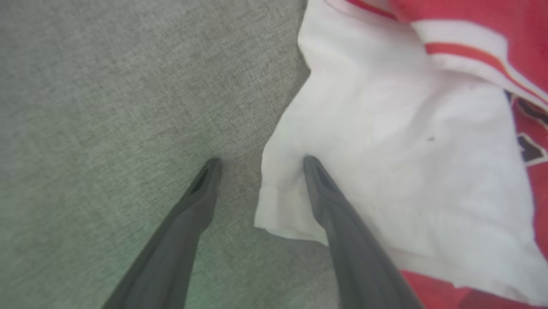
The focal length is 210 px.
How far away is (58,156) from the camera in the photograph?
0.257 ft

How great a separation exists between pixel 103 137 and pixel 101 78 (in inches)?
0.90

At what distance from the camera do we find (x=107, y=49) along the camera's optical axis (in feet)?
0.26

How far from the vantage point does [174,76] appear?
3.28 inches

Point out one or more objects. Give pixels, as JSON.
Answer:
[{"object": "white cloth", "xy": [385, 150]}]

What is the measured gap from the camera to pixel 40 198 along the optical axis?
77 mm

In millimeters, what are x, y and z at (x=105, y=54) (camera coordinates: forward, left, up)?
(79, 65, 36)

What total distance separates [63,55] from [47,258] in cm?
8.2

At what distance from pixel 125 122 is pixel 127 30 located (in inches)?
1.41

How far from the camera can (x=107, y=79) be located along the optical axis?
0.261ft

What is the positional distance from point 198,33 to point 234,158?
53 mm

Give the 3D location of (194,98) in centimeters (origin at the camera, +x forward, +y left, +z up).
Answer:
(8.6, 3.2, 2.0)

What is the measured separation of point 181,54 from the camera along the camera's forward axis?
8.3cm

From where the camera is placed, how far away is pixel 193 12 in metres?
0.08

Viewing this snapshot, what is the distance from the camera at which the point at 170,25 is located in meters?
0.08
